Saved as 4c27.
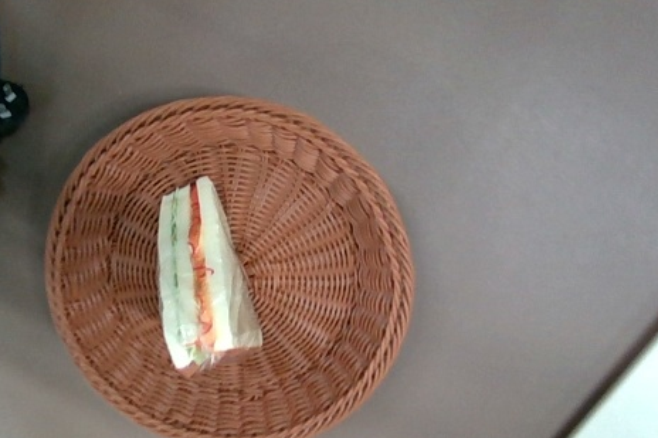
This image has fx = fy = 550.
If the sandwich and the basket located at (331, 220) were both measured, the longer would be the basket.
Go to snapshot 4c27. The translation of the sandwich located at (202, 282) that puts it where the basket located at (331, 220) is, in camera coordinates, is 99mm right, 51mm up and 63mm forward.
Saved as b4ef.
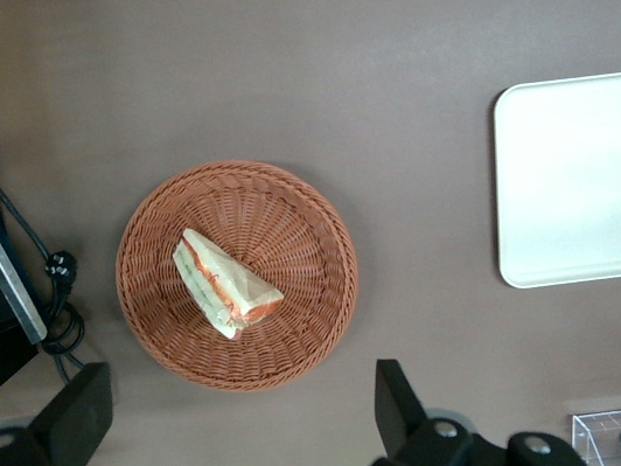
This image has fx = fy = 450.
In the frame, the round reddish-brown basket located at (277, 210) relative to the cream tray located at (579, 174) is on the left.
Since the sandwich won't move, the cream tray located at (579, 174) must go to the left in the image to meet it.
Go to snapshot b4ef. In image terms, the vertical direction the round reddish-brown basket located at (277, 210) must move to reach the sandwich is down.
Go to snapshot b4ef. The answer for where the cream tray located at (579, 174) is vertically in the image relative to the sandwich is up.
